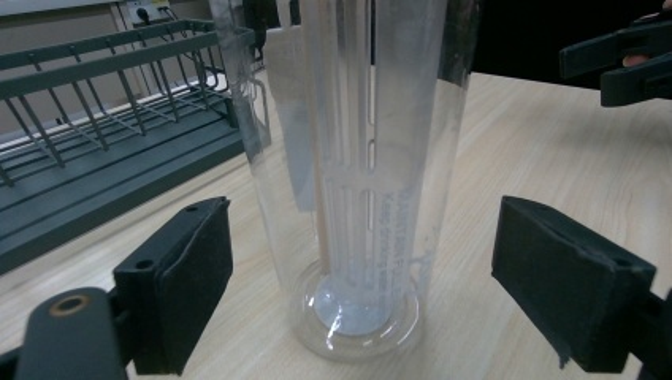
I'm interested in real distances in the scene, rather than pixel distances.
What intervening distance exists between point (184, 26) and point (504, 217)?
1.127 feet

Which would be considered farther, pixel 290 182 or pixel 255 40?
pixel 290 182

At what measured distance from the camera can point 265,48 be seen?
3.37 inches

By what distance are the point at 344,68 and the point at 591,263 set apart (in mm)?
67

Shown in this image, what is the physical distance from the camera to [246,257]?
8.17 inches

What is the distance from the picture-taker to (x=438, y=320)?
16.5 cm

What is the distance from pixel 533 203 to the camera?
0.092 meters

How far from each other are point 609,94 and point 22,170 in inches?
16.08

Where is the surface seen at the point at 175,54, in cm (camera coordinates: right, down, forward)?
(-11.4, -9.6, 24.3)

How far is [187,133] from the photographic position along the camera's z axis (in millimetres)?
306

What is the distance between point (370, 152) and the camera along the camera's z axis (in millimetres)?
96

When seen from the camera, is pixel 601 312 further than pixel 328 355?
No

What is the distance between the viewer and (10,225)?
0.218 metres

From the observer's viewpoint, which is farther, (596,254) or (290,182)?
(290,182)

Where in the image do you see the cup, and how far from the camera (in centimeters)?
(349, 174), 10.0 centimeters

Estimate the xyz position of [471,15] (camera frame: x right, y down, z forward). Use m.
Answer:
(0.033, -0.043, 0.085)

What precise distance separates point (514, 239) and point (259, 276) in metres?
0.142

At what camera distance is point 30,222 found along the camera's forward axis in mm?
222
